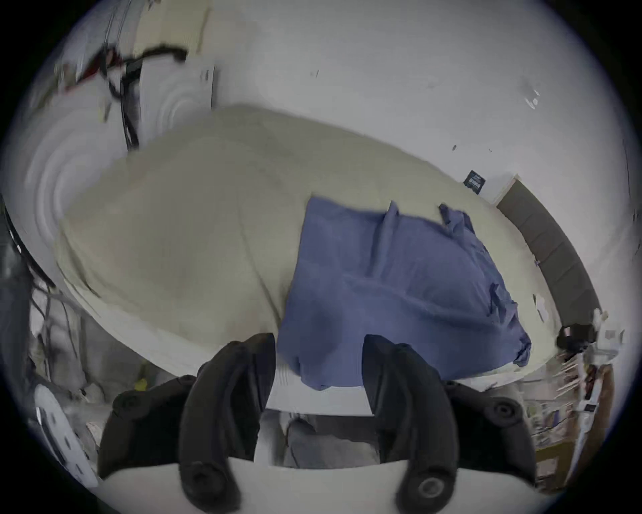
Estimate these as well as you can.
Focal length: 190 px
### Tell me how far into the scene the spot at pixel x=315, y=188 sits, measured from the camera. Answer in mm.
396 millimetres.

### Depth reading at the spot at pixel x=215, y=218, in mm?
285 millimetres.

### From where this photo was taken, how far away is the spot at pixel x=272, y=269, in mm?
260 millimetres.

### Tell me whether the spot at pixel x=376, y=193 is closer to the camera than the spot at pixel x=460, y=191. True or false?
True.

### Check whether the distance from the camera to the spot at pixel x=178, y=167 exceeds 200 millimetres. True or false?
True.

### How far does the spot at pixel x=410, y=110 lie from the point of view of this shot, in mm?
812 millimetres.

